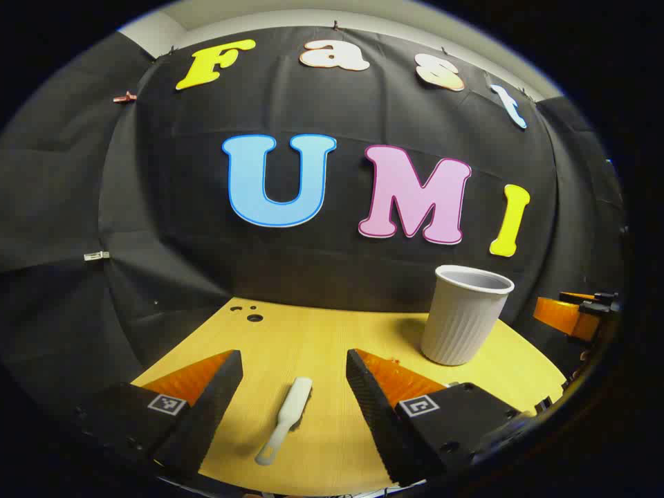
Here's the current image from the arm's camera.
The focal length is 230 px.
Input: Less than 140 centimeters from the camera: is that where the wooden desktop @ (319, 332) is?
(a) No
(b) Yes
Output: (b)
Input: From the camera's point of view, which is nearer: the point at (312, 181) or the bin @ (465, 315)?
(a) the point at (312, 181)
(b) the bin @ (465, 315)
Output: (b)
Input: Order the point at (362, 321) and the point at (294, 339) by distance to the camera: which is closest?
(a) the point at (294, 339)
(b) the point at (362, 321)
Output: (a)
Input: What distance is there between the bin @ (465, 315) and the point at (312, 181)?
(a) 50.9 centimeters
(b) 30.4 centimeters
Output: (a)
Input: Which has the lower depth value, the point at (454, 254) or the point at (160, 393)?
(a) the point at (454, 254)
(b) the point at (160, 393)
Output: (b)
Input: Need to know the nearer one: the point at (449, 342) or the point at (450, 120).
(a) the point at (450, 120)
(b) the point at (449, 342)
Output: (b)
